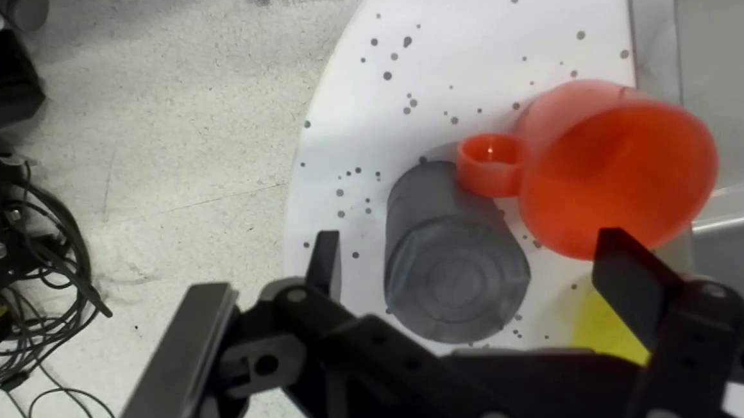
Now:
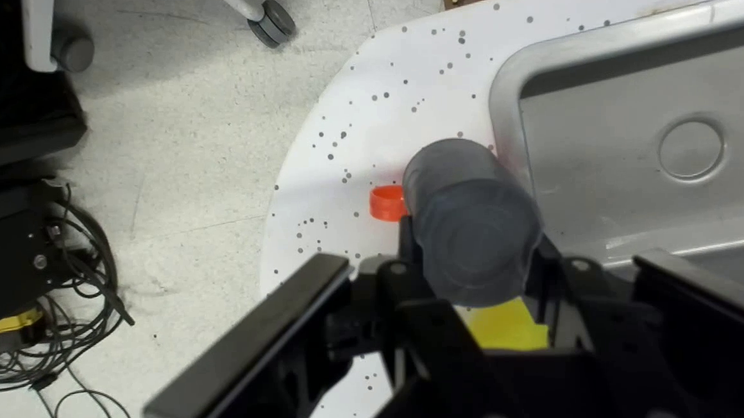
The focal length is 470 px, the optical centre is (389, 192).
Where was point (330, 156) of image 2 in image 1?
[387, 75]
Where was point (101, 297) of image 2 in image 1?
[72, 287]
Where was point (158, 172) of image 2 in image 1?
[131, 145]
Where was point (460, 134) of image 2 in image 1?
[578, 36]
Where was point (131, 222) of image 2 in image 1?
[103, 202]
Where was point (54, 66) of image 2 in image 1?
[1, 23]
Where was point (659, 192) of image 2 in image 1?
out of view
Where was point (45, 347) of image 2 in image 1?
[13, 344]
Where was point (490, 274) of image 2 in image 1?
moved
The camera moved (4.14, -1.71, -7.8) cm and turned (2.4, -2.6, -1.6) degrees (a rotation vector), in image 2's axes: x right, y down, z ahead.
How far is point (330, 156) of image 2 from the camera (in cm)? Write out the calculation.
Match in image 1: (387, 75)
Lens distortion: small
With the camera's turn undone = (387, 75) rotated by (-2.4, 2.6, 1.6) degrees = (411, 96)
Parallax in x = 411 - 330 = 81 px
Pixels from centre = 411 - 389 = 22 px
Depth = (focal length * move right - pixels from centre * move ahead) / parallax = (470 * 4.14 - 22 * (-7.8)) / 81 = (1945.8 - (-171.6)) / 81 = 2117.4 / 81 = 26.1 cm
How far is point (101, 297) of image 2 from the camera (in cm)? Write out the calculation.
Match in image 1: (72, 287)
Lens distortion: small
With the camera's turn undone = (72, 287) rotated by (-2.4, 2.6, 1.6) degrees = (97, 296)
Parallax in x = 97 - 101 = -4 px, too small to triangulate
Estimated depth ≈ 97.3 cm
